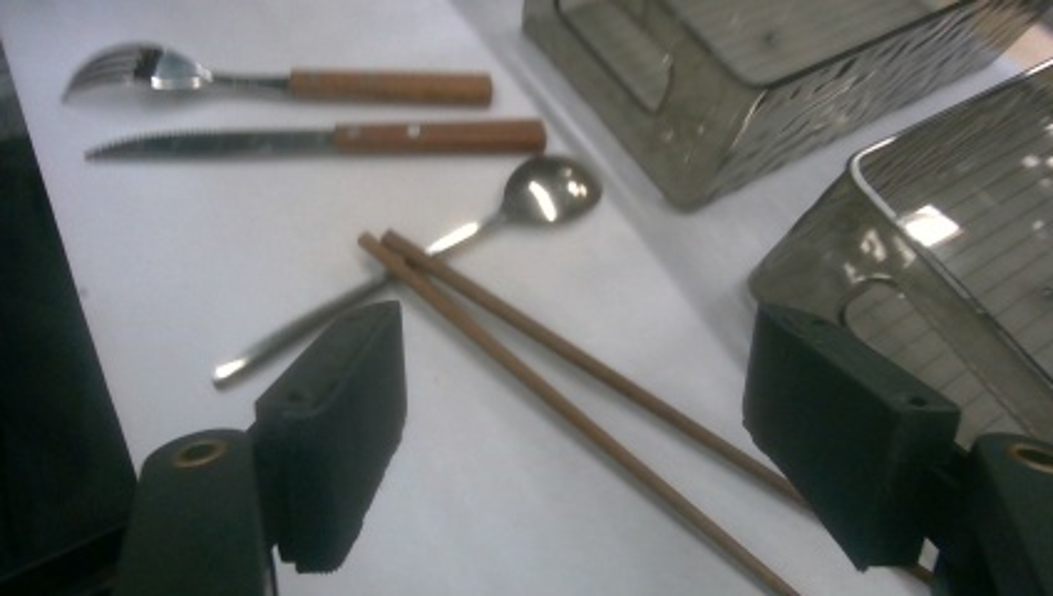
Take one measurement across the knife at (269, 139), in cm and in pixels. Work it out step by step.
True size ≈ 19.8 cm
Edges: (110, 142), (544, 136)
Size in the image = √((544 - 110)² + (142 - 136)²) = 434 px
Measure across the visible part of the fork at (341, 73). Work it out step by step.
True size ≈ 19.1 cm
Edges: (78, 70), (488, 76)
Size in the image = √((488 - 78)² + (76 - 70)²) = 410 px
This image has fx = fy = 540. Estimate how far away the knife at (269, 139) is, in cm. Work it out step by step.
Depth = focal length · true size / size in the image = 540 · 19.8 / 434 = 24.6 cm
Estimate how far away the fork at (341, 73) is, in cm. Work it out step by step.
Depth = focal length · true size / size in the image = 540 · 19.1 / 410 = 25.2 cm
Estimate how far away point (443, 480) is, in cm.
19.1
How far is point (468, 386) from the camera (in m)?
0.21
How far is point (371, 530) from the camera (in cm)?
18.2
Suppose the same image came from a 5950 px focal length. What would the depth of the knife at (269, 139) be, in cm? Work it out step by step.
Depth = focal length · true size / size in the image = 5950 · 19.8 / 434 = 271.5 cm
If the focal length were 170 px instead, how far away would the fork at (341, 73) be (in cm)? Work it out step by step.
Depth = focal length · true size / size in the image = 170 · 19.1 / 410 = 7.9 cm
